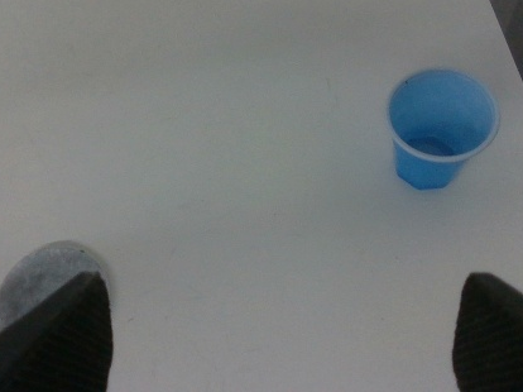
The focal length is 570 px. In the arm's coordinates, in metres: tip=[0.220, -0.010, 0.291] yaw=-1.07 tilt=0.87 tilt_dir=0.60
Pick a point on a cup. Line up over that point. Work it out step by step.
Cup: at (441, 127)
Going straight down, the gripper lands: below the picture
Offset right in the picture ~ 0.106 m
Offset up in the picture ~ 0.206 m
Picture right, in the arm's axes = (cos(yaw), sin(yaw)) = (cos(-1.07), sin(-1.07)) = (0.480, -0.877)
Picture up, in the arm's axes = (-sin(yaw), cos(yaw)) = (0.877, 0.480)
Move = offset right * picture right + offset up * picture up = 0.106 * (0.480, -0.877) + 0.206 * (0.877, 0.480) = (0.232, 0.006) m
Goal = tip + move = (0.220, -0.010) + (0.232, 0.006) = (0.452, -0.004) m
Distance to move = sqrt(0.232**2 + 0.006**2) = 0.232 m
Lined up already (within 0.02 m)? 0.232 >= 0.02, so no
